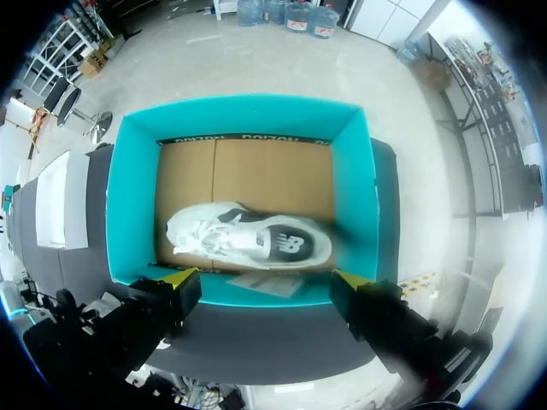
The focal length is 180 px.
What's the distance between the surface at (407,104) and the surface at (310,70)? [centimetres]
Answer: About 35.9 cm
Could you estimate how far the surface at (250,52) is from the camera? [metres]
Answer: About 0.385 m
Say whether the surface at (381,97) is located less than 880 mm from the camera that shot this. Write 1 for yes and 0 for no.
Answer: 1
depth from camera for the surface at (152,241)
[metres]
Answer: About 0.330 m
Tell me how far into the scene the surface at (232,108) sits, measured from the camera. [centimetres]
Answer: About 24.8 cm
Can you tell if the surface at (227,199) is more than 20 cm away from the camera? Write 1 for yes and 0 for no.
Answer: 1
